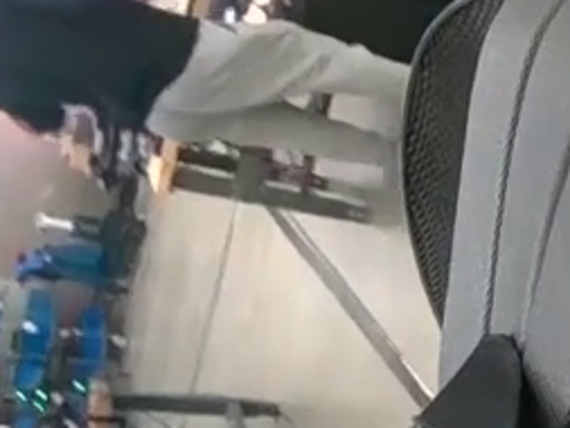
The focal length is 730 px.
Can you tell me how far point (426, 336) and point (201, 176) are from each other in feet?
3.544

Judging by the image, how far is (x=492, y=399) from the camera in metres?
0.078

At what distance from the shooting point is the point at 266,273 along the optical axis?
4.109m

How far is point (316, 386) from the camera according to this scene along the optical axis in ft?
10.537

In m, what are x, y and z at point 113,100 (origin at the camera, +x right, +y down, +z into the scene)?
(-0.404, -0.278, 1.959)

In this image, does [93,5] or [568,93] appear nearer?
[568,93]

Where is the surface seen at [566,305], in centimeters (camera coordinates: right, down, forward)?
(3.2, 1.1, 8.0)

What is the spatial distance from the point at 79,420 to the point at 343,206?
139.9 centimetres

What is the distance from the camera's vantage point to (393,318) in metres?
2.675

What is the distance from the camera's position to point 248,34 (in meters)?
1.992

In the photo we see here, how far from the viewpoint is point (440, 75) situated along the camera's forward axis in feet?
0.552

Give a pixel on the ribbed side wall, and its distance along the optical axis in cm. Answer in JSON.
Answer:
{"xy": [512, 212], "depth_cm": 10.6}

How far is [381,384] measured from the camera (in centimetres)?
264.7

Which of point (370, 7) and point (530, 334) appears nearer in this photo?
point (530, 334)

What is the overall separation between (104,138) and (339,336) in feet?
3.931

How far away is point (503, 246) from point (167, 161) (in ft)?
9.056

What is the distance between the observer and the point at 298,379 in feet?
11.239

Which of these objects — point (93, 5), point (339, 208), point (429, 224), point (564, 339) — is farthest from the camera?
point (339, 208)
